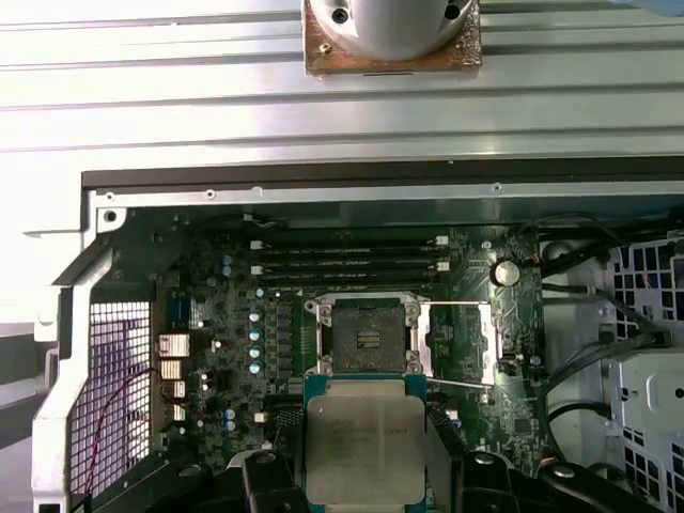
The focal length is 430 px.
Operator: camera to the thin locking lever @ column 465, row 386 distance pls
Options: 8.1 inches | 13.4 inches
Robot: 13.4 inches
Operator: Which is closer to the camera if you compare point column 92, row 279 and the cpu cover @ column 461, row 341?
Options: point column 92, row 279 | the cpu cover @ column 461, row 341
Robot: point column 92, row 279
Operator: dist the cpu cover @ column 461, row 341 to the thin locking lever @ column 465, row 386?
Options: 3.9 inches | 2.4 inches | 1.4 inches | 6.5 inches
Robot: 1.4 inches
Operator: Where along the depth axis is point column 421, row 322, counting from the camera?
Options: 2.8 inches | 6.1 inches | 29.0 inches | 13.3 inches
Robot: 13.3 inches
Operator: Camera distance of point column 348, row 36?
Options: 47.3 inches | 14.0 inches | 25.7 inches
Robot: 14.0 inches
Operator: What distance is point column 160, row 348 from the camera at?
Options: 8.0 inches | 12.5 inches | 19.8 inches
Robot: 12.5 inches
